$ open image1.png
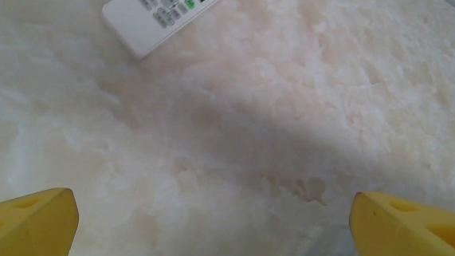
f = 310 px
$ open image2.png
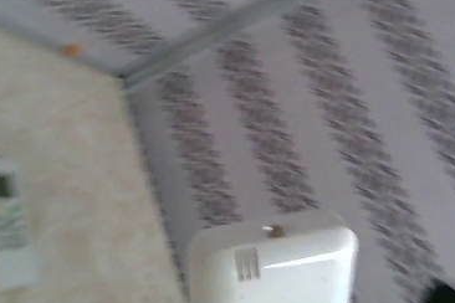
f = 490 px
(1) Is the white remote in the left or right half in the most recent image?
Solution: left
